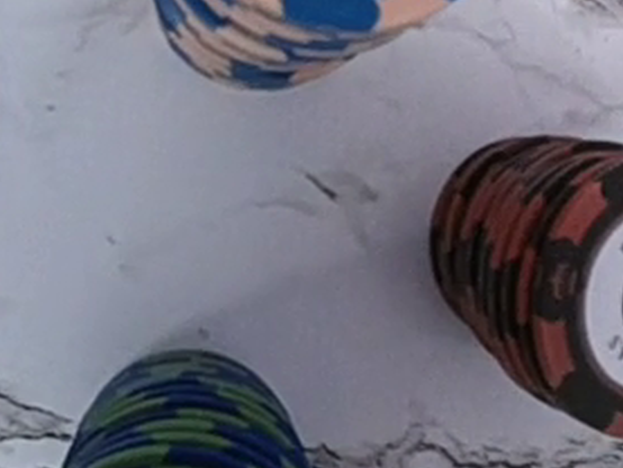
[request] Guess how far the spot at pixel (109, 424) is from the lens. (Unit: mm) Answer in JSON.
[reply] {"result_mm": 104}
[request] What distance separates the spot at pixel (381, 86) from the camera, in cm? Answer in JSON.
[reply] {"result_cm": 14.4}
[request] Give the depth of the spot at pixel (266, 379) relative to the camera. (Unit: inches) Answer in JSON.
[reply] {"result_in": 5.6}
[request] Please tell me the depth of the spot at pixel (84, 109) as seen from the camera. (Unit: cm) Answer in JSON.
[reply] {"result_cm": 13.5}
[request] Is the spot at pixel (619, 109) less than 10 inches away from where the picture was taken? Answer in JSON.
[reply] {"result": true}
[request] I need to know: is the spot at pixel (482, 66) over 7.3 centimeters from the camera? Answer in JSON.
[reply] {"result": true}
